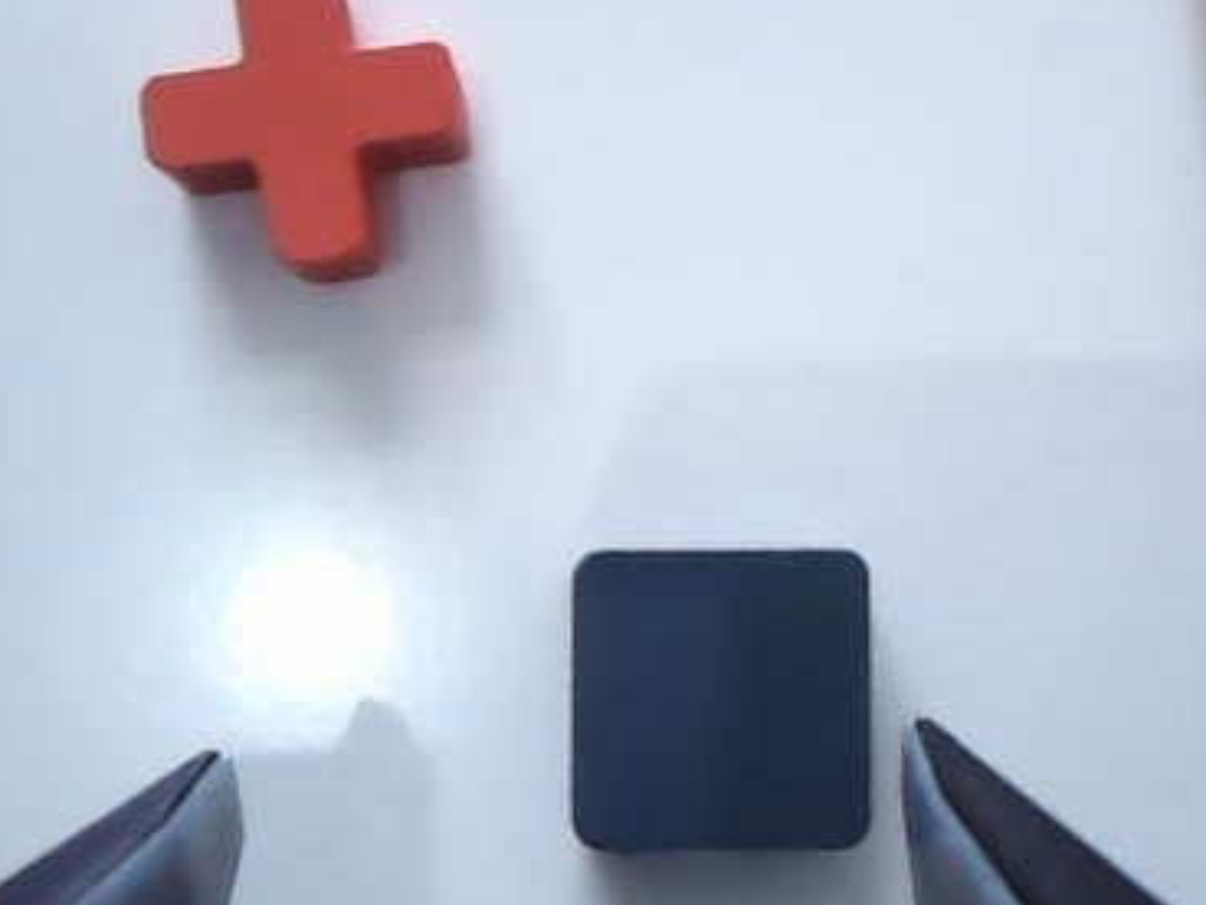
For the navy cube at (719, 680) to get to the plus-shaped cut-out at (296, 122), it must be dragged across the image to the left.
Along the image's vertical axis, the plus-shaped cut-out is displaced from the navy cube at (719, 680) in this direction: up.
